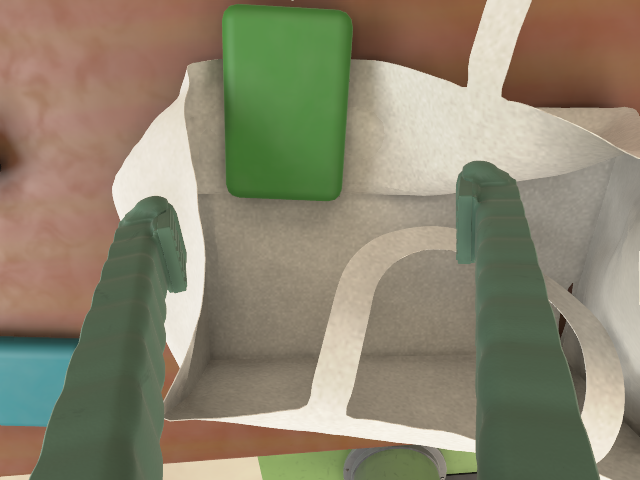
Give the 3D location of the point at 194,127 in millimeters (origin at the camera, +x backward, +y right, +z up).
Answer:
(-382, -108, 97)

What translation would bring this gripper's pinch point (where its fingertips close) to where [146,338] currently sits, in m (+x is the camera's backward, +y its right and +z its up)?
(0.105, -0.048, -0.041)

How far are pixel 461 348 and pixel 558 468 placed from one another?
1.423ft

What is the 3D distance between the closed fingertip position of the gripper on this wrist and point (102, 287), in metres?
0.11

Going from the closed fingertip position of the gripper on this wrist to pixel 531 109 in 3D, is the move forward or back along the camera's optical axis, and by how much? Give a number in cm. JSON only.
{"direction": "forward", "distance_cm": 2.4}

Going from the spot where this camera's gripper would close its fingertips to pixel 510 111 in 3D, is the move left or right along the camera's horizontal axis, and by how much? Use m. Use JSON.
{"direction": "right", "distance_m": 0.118}

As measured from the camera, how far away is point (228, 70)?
0.34 meters

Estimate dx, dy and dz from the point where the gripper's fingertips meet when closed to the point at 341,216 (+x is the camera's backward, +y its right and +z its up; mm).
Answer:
(-192, 22, 10)

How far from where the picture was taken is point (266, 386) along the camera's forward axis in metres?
0.41

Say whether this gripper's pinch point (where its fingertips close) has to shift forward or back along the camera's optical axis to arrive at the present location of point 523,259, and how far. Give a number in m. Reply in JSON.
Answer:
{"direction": "back", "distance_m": 0.098}

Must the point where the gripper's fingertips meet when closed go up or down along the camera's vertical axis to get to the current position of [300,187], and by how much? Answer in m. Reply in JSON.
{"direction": "up", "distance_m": 0.031}

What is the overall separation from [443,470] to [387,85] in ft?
2.51

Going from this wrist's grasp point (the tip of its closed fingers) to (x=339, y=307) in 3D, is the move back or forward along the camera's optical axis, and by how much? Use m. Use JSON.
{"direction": "forward", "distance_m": 0.072}

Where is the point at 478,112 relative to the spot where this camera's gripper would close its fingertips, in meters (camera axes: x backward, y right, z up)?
(-0.058, 0.106, 0.071)

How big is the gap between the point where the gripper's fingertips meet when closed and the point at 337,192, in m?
0.15

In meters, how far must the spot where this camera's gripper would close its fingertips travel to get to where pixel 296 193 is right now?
0.14

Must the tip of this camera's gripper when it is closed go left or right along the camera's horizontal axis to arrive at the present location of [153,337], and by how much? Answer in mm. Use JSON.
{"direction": "left", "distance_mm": 49}

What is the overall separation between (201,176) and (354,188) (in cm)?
13.9

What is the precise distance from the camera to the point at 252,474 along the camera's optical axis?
1.59 metres

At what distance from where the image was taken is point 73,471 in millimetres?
80
